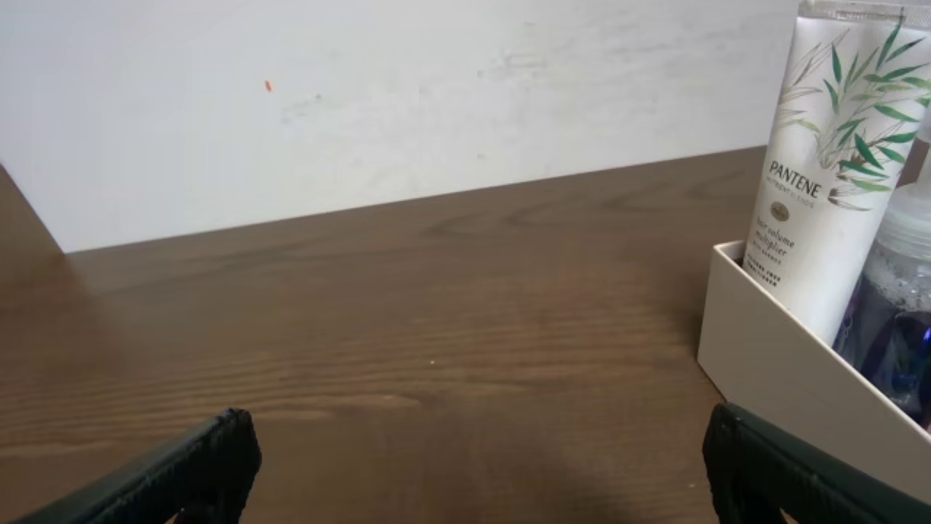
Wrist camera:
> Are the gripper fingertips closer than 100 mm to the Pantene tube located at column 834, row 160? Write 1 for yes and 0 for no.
0
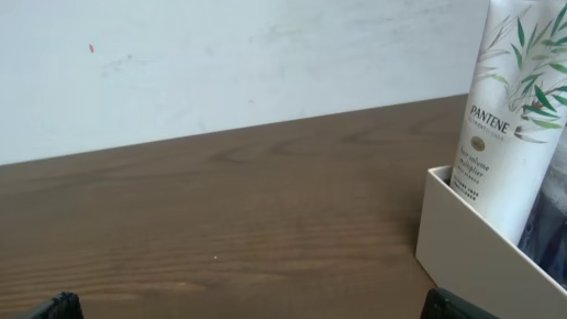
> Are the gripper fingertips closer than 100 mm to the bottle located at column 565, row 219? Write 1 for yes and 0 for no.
0
